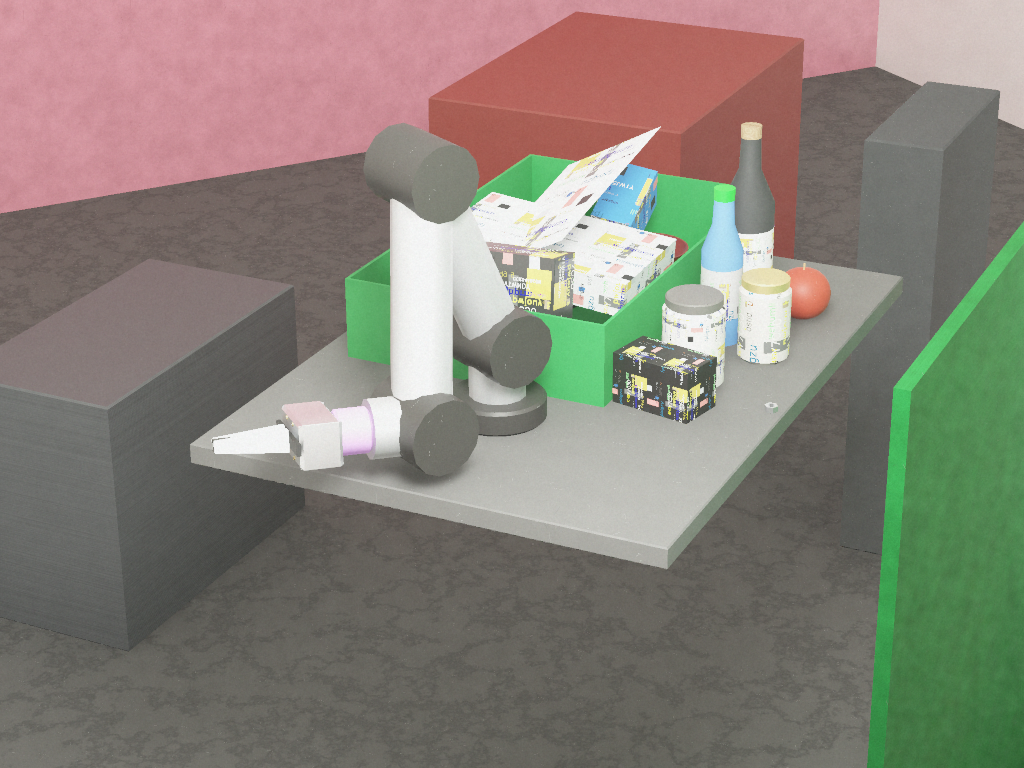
the bottle at x=724, y=257 → the jar at x=764, y=316 length (feet): 0.4
depth order the spot at x=193, y=285 vs the bottle at x=724, y=257 - farther: spot at x=193, y=285
the box at x=664, y=379 camera distance (feet): 9.8
nearest pick (the spot at x=125, y=101, the spot at x=479, y=271): spot at x=479, y=271
the jar at x=764, y=316 camera distance (feet): 10.3
distance from the spot at x=600, y=458 to the box at x=664, y=379 (feet): 0.5
